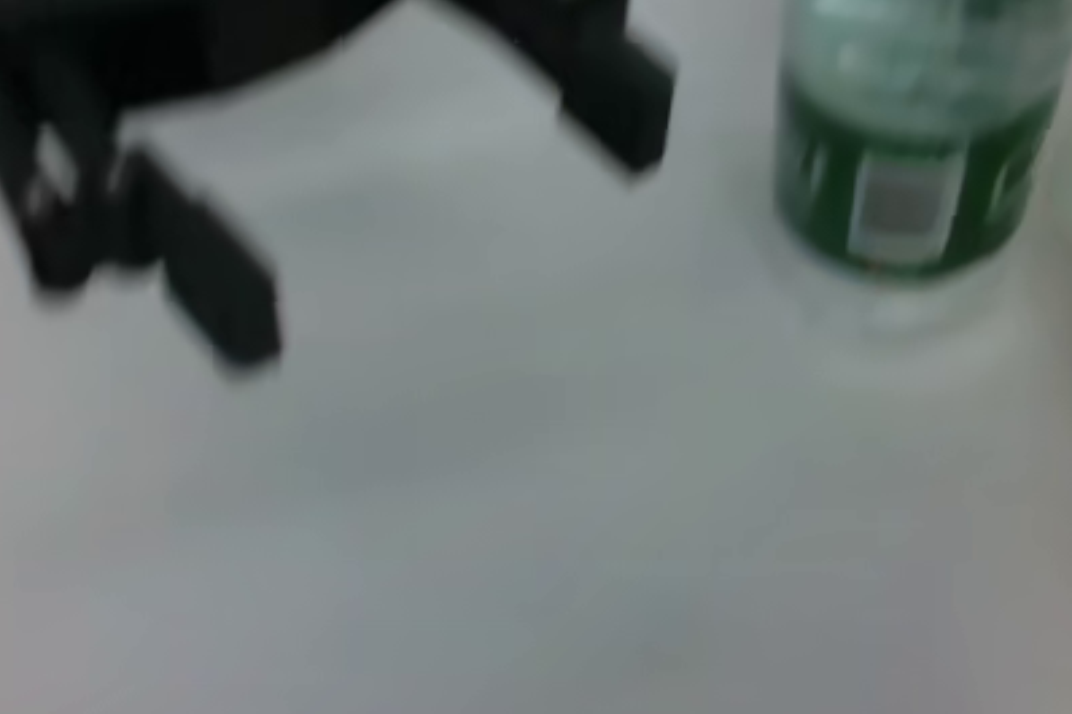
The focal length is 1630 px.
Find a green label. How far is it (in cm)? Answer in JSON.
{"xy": [895, 208], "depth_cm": 34.6}
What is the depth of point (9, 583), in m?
0.38
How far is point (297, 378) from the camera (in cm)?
40.4
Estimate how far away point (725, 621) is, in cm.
35.9
